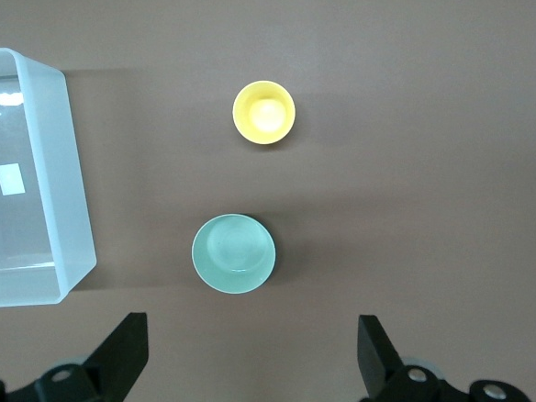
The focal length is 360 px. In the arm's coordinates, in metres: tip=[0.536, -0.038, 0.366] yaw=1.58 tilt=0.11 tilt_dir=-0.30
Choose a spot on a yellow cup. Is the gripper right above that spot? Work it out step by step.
Yellow cup: at (262, 106)
Where the gripper would land: (278, 178)
Offset right in the image ≈ -0.019 m
Offset up in the image ≈ 0.107 m
Image right, in the arm's axes = (cos(yaw), sin(yaw)) = (cos(1.58), sin(1.58)) = (-0.009, 1.000)
Image up, in the arm's axes = (-sin(yaw), cos(yaw)) = (-1.000, -0.009)
Move = offset right × image right + offset up × image up = -0.019 × (-0.009, 1.000) + 0.107 × (-1.000, -0.009) = (-0.107, -0.020) m
Target = tip + move = (0.536, -0.038) + (-0.107, -0.020) = (0.429, -0.058) m
Distance to move = √((-0.107)² + (-0.020)²) = 0.109 m
Lined up (within 0.02 m)? 0.109 ≥ 0.02, so no
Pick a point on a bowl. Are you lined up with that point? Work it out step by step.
Bowl: at (234, 254)
Where the gripper would land: (278, 178)
Offset right in the image ≈ -0.070 m
Offset up in the image ≈ -0.116 m
Image right, in the arm's axes = (cos(yaw), sin(yaw)) = (cos(1.58), sin(1.58)) = (-0.009, 1.000)
Image up, in the arm's axes = (-sin(yaw), cos(yaw)) = (-1.000, -0.009)
Move = offset right × image right + offset up × image up = -0.070 × (-0.009, 1.000) + (-0.116) × (-1.000, -0.009) = (0.117, -0.069) m
Target = tip + move = (0.536, -0.038) + (0.117, -0.069) = (0.653, -0.107) m
Distance to move = √(0.117² + (-0.069)²) = 0.136 m
Lined up (within 0.02 m)? 0.136 ≥ 0.02, so no
